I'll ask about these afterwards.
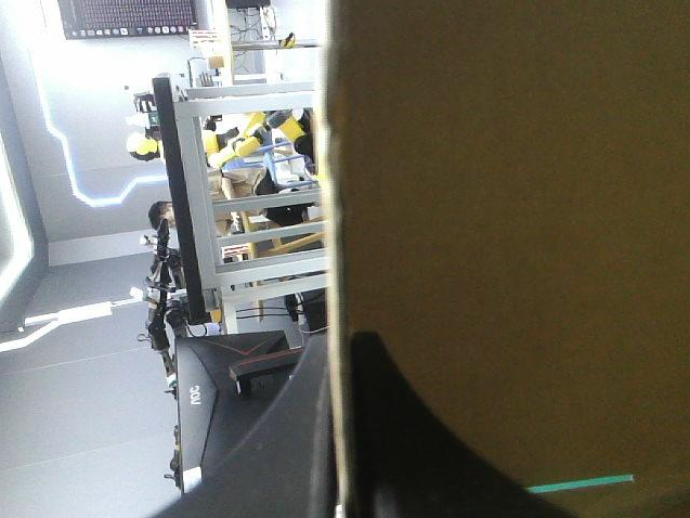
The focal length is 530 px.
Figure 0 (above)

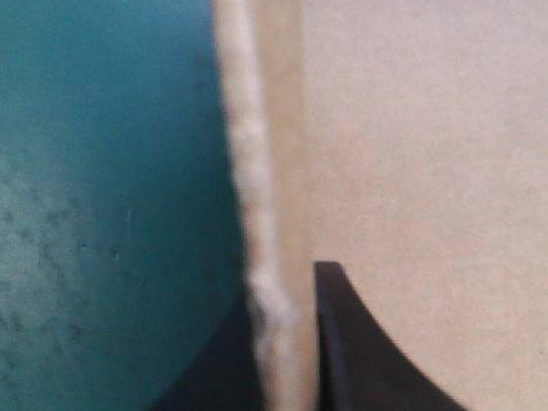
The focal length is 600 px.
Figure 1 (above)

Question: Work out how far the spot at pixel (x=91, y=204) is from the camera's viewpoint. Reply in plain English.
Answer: The spot at pixel (x=91, y=204) sits 0.18 m from the camera.

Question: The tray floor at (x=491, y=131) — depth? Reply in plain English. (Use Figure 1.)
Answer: The distance from the camera to the tray floor at (x=491, y=131) comes out to 0.16 m.

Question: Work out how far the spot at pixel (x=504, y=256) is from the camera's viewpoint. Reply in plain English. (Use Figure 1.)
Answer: The spot at pixel (x=504, y=256) sits 0.17 m from the camera.

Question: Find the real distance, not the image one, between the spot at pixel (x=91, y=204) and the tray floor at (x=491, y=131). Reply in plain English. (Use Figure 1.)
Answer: The actual distance between the spot at pixel (x=91, y=204) and the tray floor at (x=491, y=131) is close to 0.11 m.

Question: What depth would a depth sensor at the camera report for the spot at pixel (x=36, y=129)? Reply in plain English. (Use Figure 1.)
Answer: The distance between the lens and the spot at pixel (x=36, y=129) is 0.17 m.

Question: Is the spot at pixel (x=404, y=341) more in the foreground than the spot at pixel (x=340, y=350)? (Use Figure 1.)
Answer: no

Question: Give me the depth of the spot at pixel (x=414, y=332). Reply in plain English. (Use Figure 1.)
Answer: The spot at pixel (x=414, y=332) is at a depth of 0.18 m.

